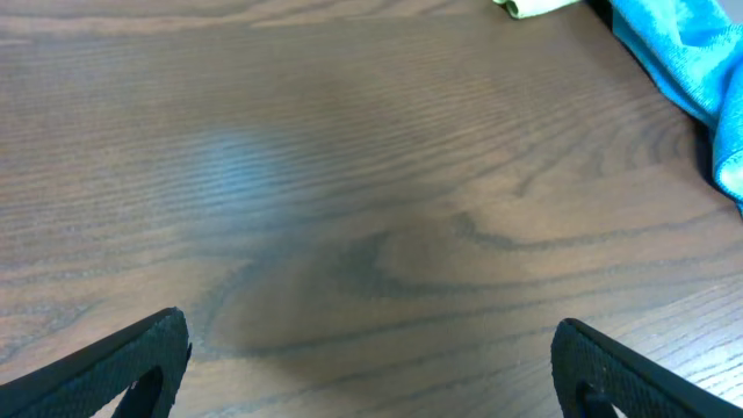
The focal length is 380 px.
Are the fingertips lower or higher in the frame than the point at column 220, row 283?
Lower.
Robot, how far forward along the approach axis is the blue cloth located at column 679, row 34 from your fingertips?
0.292 meters.
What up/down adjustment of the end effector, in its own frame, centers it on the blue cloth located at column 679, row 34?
Up: 0.074 meters.
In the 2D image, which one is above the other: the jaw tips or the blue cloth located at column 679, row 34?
The blue cloth located at column 679, row 34.
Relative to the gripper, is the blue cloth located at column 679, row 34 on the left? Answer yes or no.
No.
